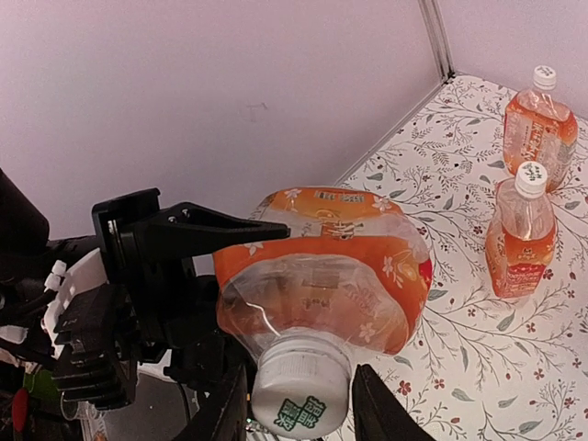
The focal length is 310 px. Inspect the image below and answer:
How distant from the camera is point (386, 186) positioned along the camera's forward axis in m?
0.544

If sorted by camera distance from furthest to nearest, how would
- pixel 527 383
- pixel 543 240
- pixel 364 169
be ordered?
pixel 364 169
pixel 527 383
pixel 543 240

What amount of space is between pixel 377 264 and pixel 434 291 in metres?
0.326

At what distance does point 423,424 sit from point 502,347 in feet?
0.453

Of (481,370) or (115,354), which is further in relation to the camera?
(481,370)

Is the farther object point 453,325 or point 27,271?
point 453,325

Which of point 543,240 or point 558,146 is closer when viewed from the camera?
point 543,240

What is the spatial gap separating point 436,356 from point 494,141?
38.6 centimetres

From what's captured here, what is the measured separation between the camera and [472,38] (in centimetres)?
52.1

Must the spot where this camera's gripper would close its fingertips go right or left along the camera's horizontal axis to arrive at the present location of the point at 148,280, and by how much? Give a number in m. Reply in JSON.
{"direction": "left", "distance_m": 0.079}

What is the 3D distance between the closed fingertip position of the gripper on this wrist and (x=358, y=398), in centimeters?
2.8

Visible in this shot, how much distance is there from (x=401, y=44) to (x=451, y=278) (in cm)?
48.6

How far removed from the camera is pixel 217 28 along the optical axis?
0.396 m

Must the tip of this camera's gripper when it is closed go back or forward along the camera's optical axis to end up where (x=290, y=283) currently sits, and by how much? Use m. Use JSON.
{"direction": "forward", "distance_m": 0.029}

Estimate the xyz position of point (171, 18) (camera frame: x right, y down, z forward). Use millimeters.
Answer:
(-175, -281, 355)

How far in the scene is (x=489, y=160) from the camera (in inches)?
18.30

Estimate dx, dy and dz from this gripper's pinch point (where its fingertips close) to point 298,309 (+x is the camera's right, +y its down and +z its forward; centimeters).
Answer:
(0.0, -1.9, 2.1)

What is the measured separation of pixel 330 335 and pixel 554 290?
399 millimetres

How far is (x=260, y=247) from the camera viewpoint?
5.63 inches

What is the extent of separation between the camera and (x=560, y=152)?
30.7 centimetres

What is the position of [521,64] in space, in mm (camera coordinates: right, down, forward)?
(454, -310, 463)

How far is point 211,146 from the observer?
1.620 feet

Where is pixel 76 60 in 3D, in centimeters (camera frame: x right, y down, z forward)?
(-29.8, -21.6, 31.6)

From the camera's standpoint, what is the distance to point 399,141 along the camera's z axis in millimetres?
589

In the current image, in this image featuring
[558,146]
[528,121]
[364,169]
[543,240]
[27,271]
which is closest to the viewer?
[27,271]

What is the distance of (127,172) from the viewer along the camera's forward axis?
438mm

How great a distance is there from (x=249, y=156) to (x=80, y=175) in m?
0.288
